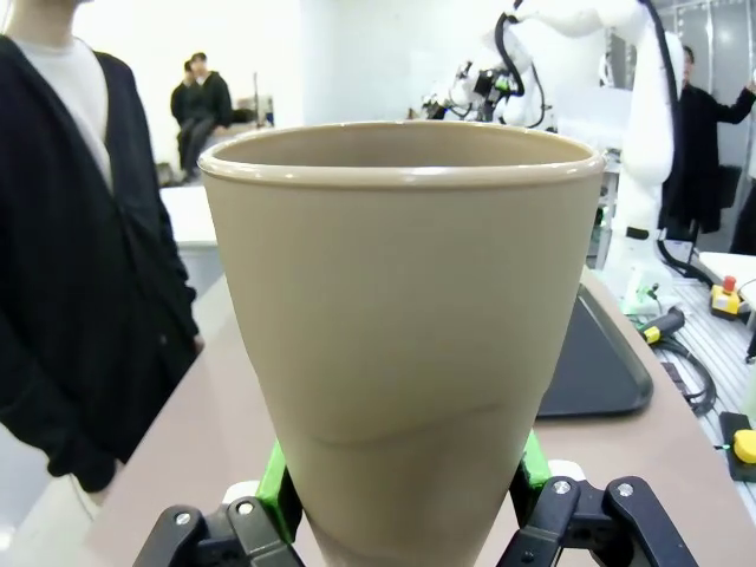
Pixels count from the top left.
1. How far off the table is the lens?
30.3 centimeters
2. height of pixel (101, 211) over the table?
18.6 centimeters
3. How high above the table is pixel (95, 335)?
4.0 centimeters
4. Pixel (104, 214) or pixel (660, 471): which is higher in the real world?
pixel (104, 214)
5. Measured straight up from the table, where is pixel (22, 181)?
25.3 centimeters
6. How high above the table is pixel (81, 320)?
6.6 centimeters
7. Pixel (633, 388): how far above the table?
0.0 centimeters
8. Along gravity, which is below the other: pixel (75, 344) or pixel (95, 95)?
pixel (75, 344)
